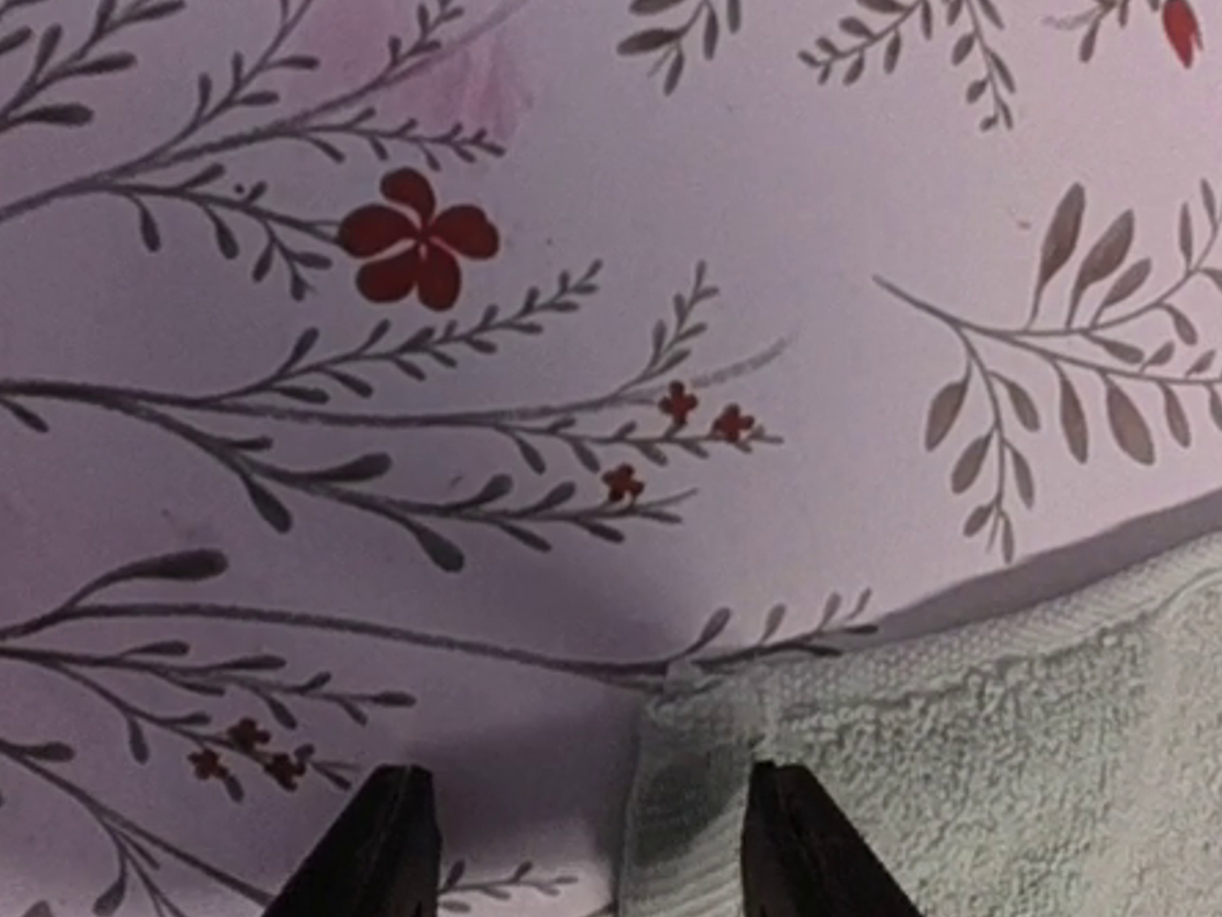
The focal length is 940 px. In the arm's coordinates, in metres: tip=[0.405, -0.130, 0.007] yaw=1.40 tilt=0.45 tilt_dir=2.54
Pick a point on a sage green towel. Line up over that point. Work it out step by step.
Sage green towel: at (1182, 783)
Going straight down, the gripper lands at: (583, 784)
Offset right in the picture: about 0.097 m
Offset up in the picture: about -0.022 m
Picture right, in the arm's axes = (cos(yaw), sin(yaw)) = (cos(1.40), sin(1.40)) = (0.170, 0.985)
Picture up, in the arm's axes = (-sin(yaw), cos(yaw)) = (-0.985, 0.170)
Move = offset right * picture right + offset up * picture up = 0.097 * (0.170, 0.985) + (-0.022) * (-0.985, 0.170) = (0.038, 0.092) m
Target = tip + move = (0.405, -0.130) + (0.038, 0.092) = (0.443, -0.038) m
Length of the move = sqrt(0.038^2 + 0.092^2) = 0.100 m
Lined up before the move (within 0.02 m)? 0.100 >= 0.02, so no
